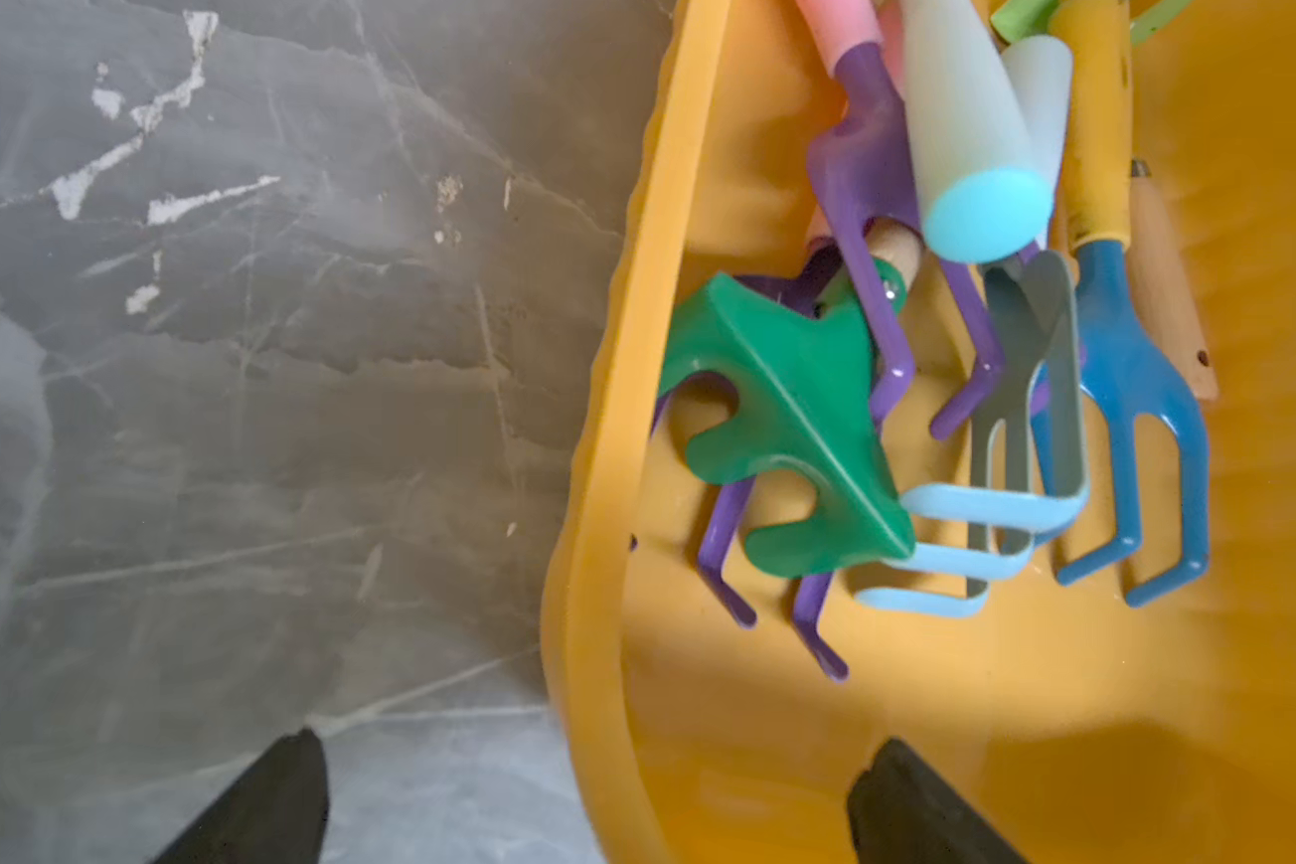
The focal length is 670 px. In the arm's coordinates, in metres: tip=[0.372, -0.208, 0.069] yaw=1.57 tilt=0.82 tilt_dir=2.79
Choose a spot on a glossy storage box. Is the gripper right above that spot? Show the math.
Glossy storage box: at (1245, 762)
Where the gripper would land: (579, 775)
Offset right in the picture ≈ 0.227 m
Offset up in the picture ≈ -0.020 m
Picture right, in the arm's axes = (cos(yaw), sin(yaw)) = (cos(1.57), sin(1.57)) = (0.001, 1.000)
Picture up, in the arm's axes = (-sin(yaw), cos(yaw)) = (-1.000, 0.001)
Move = offset right × picture right + offset up × picture up = 0.227 × (0.001, 1.000) + (-0.020) × (-1.000, 0.001) = (0.020, 0.227) m
Target = tip + move = (0.372, -0.208) + (0.020, 0.227) = (0.392, 0.019) m
Distance to move = √(0.020² + 0.227²) = 0.228 m
Lined up (within 0.02 m)? 0.228 ≥ 0.02, so no
